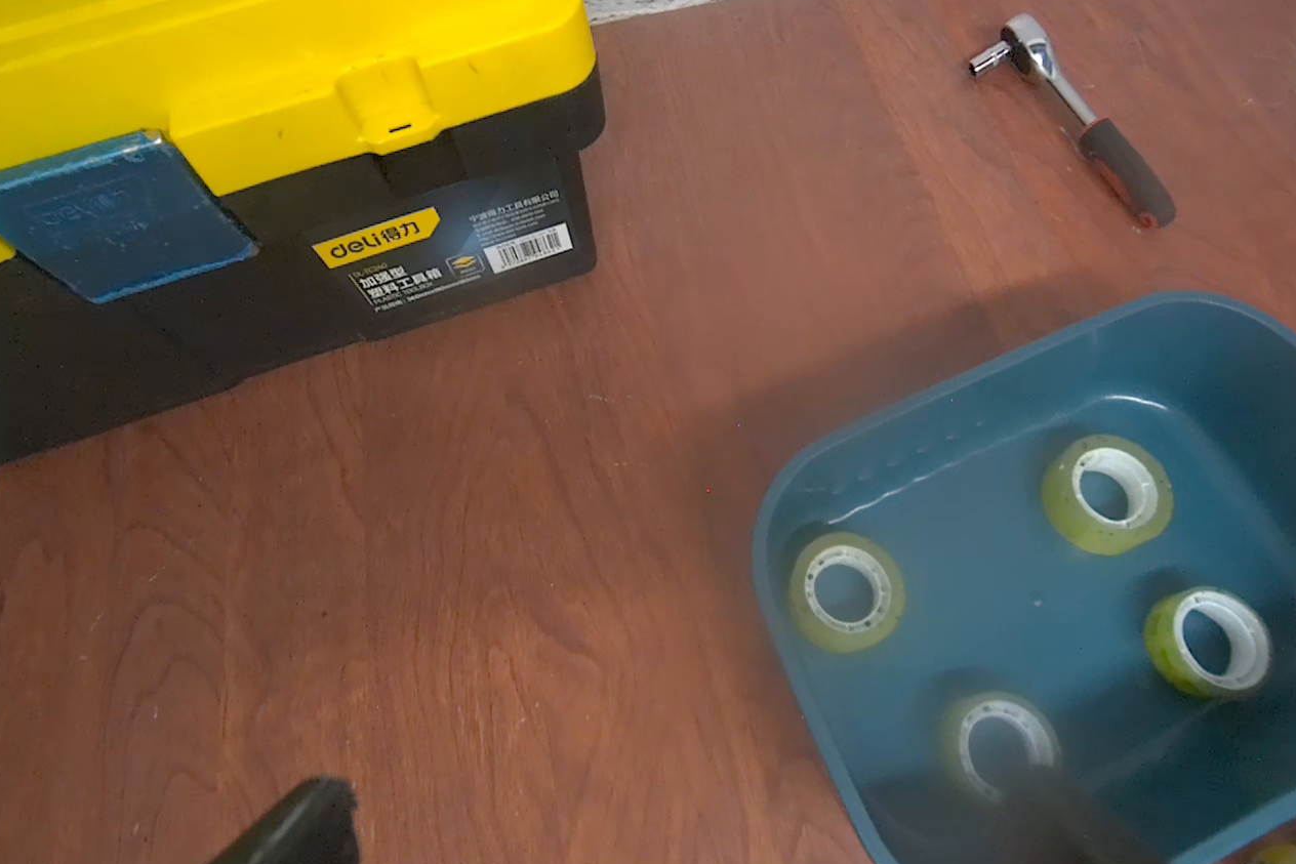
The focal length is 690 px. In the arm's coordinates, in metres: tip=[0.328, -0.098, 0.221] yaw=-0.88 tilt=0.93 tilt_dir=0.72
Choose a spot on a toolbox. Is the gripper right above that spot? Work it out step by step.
Toolbox: at (161, 96)
Where the gripper would land: (710, 779)
Offset right in the picture ≈ -0.172 m
Offset up in the picture ≈ 0.189 m
Picture right, in the arm's axes = (cos(yaw), sin(yaw)) = (cos(-0.88), sin(-0.88)) = (0.637, -0.771)
Picture up, in the arm's axes = (-sin(yaw), cos(yaw)) = (0.771, 0.637)
Move = offset right × picture right + offset up × picture up = -0.172 × (0.637, -0.771) + 0.189 × (0.771, 0.637) = (0.036, 0.253) m
New position = tip + move = (0.328, -0.098) + (0.036, 0.253) = (0.364, 0.155) m
Distance to move = √(0.036² + 0.253²) = 0.256 m
Lined up (within 0.02 m)? 0.256 ≥ 0.02, so no
